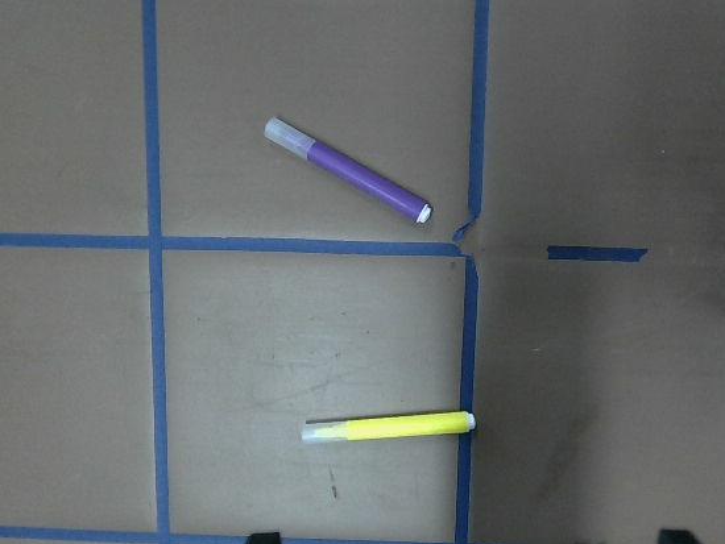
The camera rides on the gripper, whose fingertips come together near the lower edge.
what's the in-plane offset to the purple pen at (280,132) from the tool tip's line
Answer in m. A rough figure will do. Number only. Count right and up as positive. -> (-0.12, 0.16)
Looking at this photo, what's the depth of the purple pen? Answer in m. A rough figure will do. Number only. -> 0.44
